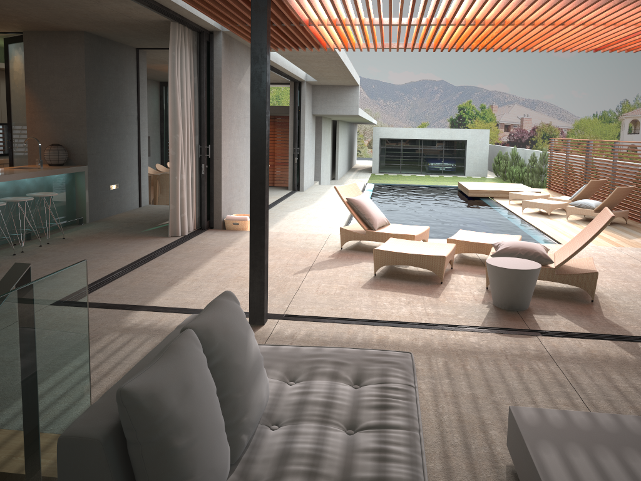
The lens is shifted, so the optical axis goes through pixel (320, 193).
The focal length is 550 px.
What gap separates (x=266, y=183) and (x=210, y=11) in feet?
8.50

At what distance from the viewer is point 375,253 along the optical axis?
593 centimetres

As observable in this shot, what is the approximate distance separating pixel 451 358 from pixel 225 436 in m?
2.37

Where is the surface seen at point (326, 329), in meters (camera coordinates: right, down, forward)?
(0.05, 1.04, 4.28)

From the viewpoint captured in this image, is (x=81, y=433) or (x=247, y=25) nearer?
(x=81, y=433)

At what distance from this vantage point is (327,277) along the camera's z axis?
5.87 m

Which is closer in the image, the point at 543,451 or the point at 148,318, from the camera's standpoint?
the point at 543,451

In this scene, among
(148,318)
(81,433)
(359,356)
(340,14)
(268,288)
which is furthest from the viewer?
(340,14)

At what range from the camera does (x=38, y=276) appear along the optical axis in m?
5.59

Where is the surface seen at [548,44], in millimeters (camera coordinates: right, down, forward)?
(3217, -2103, 7799)

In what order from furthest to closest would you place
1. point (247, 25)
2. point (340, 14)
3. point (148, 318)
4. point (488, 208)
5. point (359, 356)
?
point (488, 208), point (247, 25), point (340, 14), point (148, 318), point (359, 356)

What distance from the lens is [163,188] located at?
11669mm

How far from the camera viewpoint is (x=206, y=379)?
66.6 inches

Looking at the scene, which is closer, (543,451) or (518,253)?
(543,451)

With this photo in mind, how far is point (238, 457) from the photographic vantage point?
74.6 inches

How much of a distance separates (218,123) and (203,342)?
672 centimetres

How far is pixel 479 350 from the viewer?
3.92 metres

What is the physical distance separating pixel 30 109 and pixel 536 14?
7394 millimetres

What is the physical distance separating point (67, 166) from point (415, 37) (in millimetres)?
5488

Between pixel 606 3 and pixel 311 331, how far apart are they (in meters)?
4.04

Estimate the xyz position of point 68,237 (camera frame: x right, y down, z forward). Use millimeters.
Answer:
(-3436, 595, 7545)

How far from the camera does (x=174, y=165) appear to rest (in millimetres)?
7670

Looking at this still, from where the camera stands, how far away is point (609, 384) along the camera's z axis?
343cm
